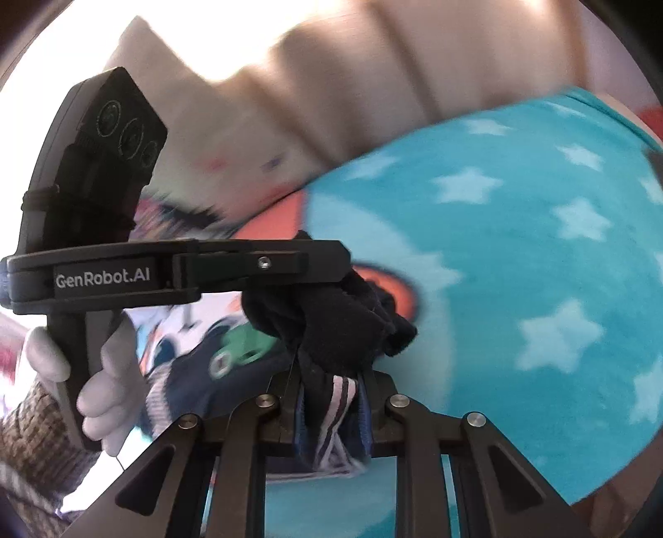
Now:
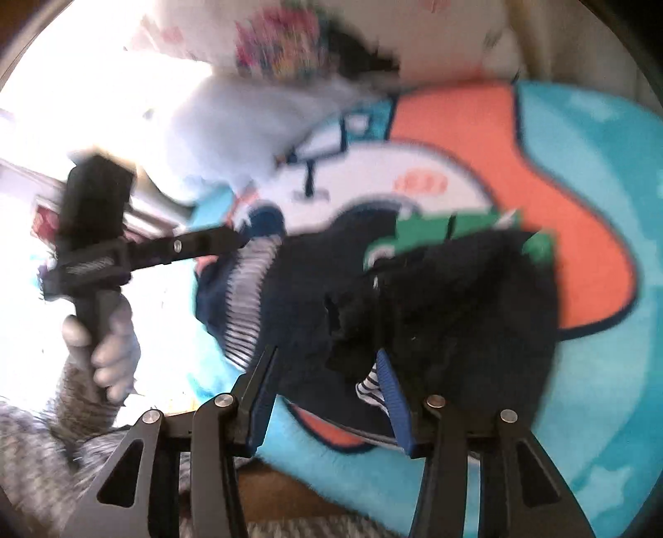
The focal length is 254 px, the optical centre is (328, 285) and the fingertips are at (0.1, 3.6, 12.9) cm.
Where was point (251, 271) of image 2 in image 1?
[157, 386]
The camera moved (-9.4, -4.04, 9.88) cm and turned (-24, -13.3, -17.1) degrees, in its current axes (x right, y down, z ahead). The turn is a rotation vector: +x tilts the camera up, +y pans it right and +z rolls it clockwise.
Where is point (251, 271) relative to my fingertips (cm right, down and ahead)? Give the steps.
Same point in image 1: (157, 386)
Lens distortion: too large to triangulate
Estimated depth: about 22.6 cm
Right of the camera: about -7.1 cm
Down from the camera: about -1.2 cm
From the fingertips = (right, down, depth) - fingertips = (-7.1, -1.2, 22.6) - (0.1, 3.6, 12.9) = (-7.2, -4.8, 9.7) cm
If I closed now, would that point be between the fingertips? no
